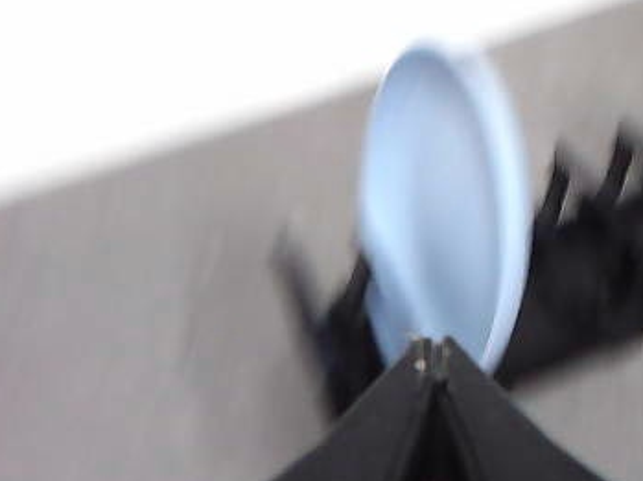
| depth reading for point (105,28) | 713 millimeters |
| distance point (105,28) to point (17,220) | 176 millimeters |
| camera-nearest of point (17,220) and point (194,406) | point (194,406) |
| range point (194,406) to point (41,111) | 332 millimeters |
